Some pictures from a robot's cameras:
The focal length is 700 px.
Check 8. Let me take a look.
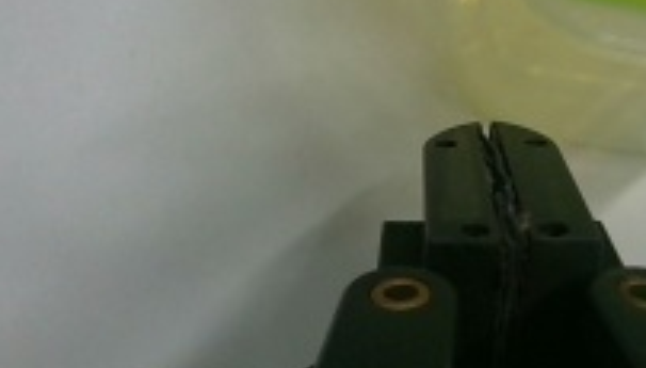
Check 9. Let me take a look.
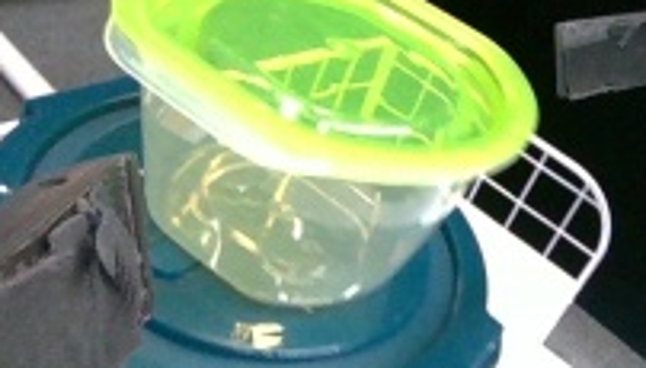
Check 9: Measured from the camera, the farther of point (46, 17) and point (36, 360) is point (46, 17).
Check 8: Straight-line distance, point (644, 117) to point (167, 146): 94 millimetres.
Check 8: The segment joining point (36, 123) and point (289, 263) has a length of 59 millimetres.
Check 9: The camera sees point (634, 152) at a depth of 1156 millimetres.
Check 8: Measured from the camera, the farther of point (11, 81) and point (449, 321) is point (11, 81).
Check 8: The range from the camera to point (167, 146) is 143 millimetres.
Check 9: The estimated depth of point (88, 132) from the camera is 226 millimetres.
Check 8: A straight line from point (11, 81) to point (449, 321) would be 117 millimetres long.
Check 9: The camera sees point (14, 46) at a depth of 1824 millimetres.
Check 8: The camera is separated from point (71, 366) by 125 millimetres.
